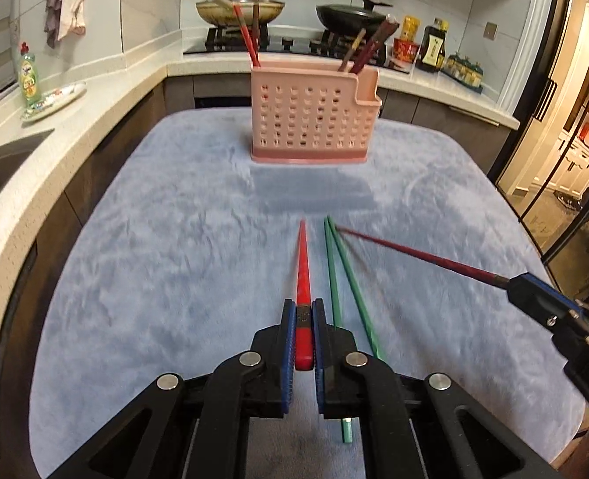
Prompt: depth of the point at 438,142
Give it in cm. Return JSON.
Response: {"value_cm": 51.8}

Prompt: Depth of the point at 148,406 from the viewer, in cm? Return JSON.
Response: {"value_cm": 5.7}

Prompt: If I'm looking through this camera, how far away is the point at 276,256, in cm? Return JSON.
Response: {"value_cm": 28.2}

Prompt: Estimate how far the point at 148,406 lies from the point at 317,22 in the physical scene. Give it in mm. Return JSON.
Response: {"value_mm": 1402}

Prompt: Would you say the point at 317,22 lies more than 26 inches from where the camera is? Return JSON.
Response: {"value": true}

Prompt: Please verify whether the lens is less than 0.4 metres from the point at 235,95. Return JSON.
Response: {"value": false}

